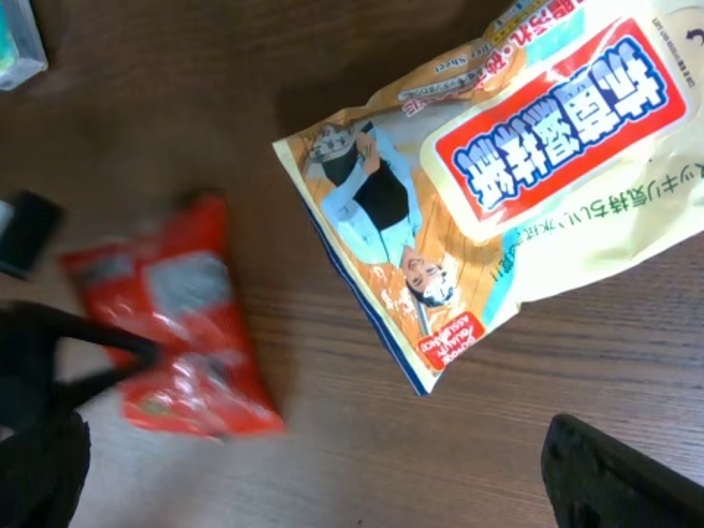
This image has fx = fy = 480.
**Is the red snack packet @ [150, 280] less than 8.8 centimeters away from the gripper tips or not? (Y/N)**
N

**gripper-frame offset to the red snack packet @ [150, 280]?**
left: 10.0 centimeters, down: 5.9 centimeters, forward: 18.5 centimeters

